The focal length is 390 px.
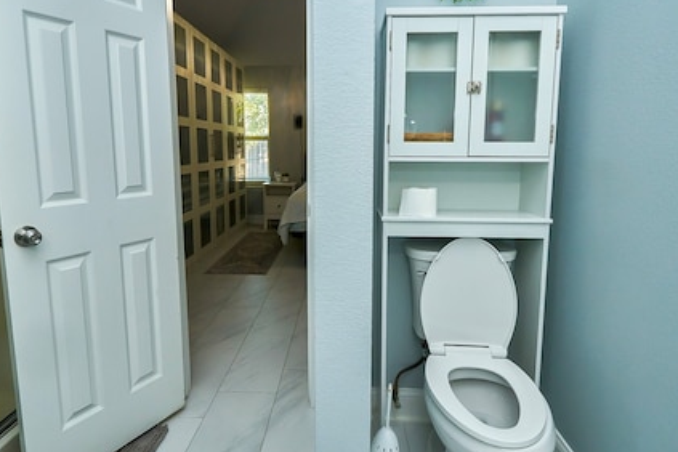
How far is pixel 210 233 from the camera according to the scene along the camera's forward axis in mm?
4638

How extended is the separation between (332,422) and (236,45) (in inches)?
221

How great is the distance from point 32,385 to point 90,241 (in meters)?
0.50

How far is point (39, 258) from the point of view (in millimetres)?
1275

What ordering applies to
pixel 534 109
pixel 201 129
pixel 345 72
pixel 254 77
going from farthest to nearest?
pixel 254 77, pixel 201 129, pixel 534 109, pixel 345 72

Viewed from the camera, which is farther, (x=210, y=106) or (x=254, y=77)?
(x=254, y=77)

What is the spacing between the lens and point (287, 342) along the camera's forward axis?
2.51m

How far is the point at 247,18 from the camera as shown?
5.04 m

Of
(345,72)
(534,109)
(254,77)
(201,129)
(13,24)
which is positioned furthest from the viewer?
(254,77)

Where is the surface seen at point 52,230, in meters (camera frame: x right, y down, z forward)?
(-0.95, 0.01, 1.29)

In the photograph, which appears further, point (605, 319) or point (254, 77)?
point (254, 77)

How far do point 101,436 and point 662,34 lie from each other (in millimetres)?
2244

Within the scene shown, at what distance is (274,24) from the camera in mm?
5148

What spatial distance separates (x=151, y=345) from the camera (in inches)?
66.1

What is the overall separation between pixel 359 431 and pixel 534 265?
0.99 metres

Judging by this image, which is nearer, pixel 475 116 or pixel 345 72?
pixel 345 72

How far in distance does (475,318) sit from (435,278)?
0.22 meters

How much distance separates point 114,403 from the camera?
1.54 m

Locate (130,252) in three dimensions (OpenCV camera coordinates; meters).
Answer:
(-0.83, 0.10, 1.56)

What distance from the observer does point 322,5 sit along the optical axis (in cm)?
80

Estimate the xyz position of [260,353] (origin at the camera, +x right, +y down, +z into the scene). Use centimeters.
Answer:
(-47, 76, 238)

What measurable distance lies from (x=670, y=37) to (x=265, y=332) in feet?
7.96

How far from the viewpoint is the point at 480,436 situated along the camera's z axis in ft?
3.66
